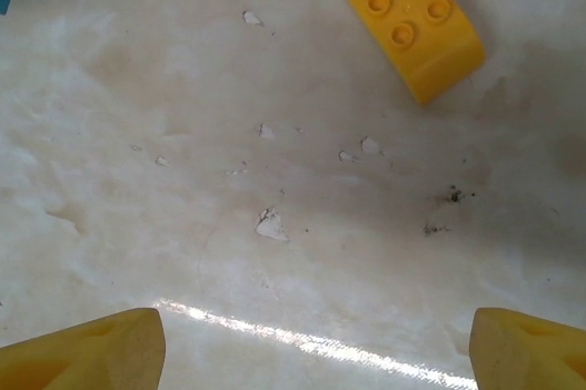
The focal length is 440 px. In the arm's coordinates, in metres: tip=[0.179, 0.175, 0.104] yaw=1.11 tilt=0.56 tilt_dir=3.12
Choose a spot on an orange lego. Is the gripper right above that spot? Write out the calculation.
Orange lego: at (421, 29)
Spot straight below the gripper: (374, 257)
Offset right in the image ≈ 0.021 m
Offset up in the image ≈ 0.090 m
Image right, in the arm's axes = (cos(yaw), sin(yaw)) = (cos(1.11), sin(1.11)) = (0.445, 0.896)
Image up, in the arm's axes = (-sin(yaw), cos(yaw)) = (-0.896, 0.445)
Move = offset right × image right + offset up × image up = 0.021 × (0.445, 0.896) + 0.090 × (-0.896, 0.445) = (-0.071, 0.059) m
Goal = tip + move = (0.179, 0.175) + (-0.071, 0.059) = (0.108, 0.234) m
Distance to move = √((-0.071)² + 0.059²) = 0.092 m
Lined up (within 0.02 m)? 0.092 ≥ 0.02, so no
